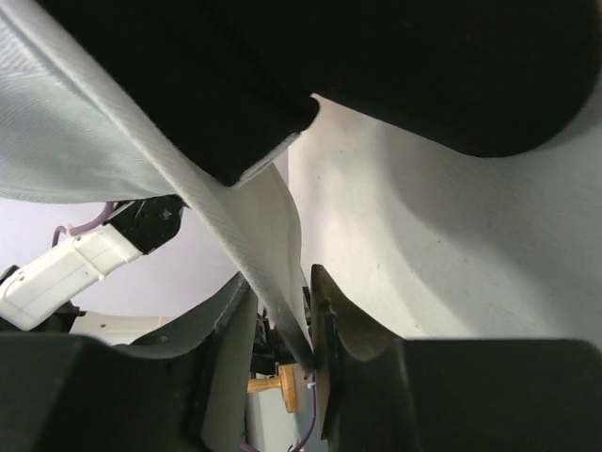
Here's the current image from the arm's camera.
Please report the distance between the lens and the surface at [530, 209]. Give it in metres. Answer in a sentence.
Seen from the camera, the surface at [530, 209] lies at a depth of 0.134 m.

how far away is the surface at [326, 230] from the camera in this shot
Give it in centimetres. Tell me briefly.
The surface at [326, 230] is at a depth of 44.5 cm.

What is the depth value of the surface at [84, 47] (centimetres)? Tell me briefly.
The surface at [84, 47] sits 6.7 cm from the camera.

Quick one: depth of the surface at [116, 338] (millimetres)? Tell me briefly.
The depth of the surface at [116, 338] is 483 mm.

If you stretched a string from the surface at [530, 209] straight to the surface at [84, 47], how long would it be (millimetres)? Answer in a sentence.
The vector from the surface at [530, 209] to the surface at [84, 47] has a length of 143 mm.

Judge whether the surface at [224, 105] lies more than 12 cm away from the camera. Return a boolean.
False

